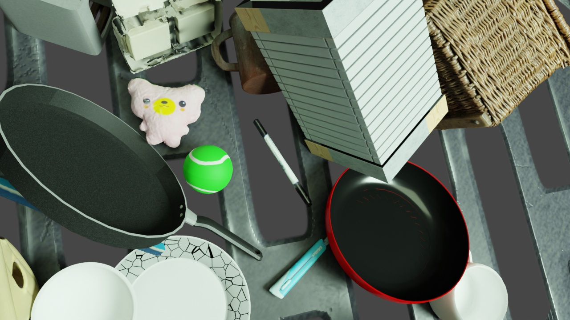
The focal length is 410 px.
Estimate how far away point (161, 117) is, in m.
0.532
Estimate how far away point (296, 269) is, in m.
0.569
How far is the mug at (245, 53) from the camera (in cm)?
58.9
